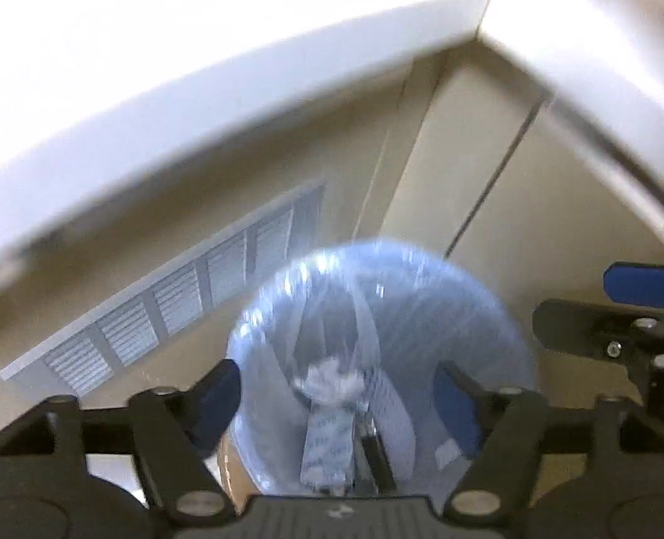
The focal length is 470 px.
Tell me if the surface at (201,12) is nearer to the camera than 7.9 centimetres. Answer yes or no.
no

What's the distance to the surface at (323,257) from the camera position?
37.1 centimetres

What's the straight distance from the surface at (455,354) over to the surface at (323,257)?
15.9 centimetres

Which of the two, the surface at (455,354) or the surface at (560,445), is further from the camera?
the surface at (455,354)

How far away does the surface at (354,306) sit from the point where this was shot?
40.4 centimetres

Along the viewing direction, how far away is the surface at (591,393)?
32.4 centimetres

